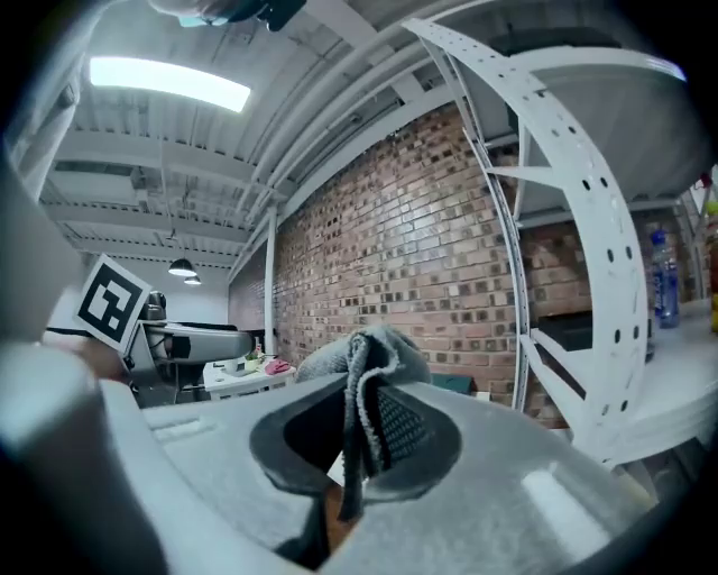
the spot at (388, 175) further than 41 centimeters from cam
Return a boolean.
True
